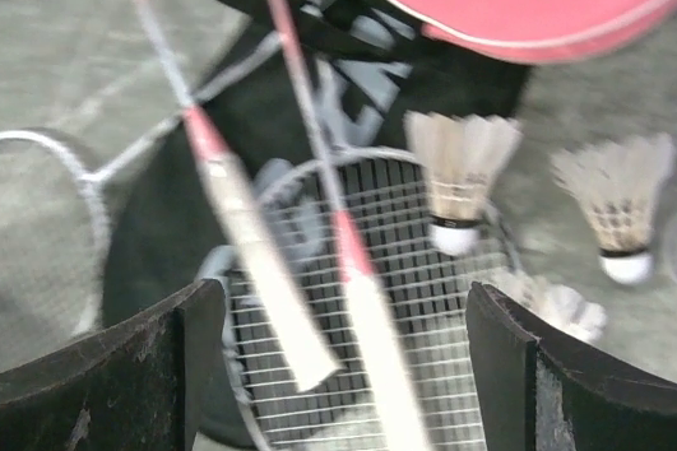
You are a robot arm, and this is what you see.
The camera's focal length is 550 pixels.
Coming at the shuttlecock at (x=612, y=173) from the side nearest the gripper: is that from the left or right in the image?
left
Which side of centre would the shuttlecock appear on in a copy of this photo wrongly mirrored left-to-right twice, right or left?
right
